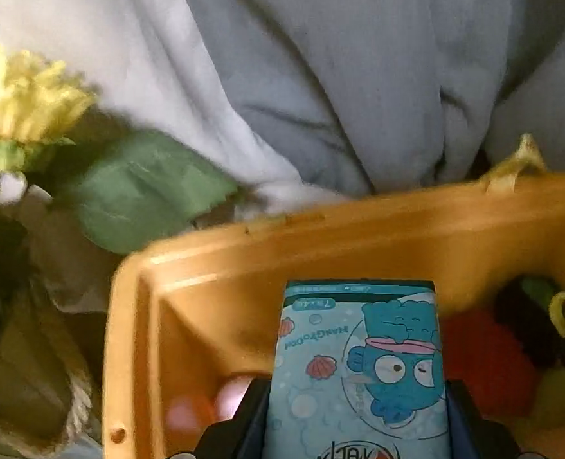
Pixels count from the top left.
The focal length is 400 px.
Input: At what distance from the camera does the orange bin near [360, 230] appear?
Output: Depth: 19.6 cm.
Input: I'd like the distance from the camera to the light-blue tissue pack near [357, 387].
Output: Close to 10.1 cm.
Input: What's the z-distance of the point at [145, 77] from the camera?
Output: It's roughly 22.4 cm from the lens.
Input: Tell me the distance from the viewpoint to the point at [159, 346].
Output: Its depth is about 16.7 cm.
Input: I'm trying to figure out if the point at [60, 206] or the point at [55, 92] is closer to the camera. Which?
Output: Closer: the point at [55, 92]
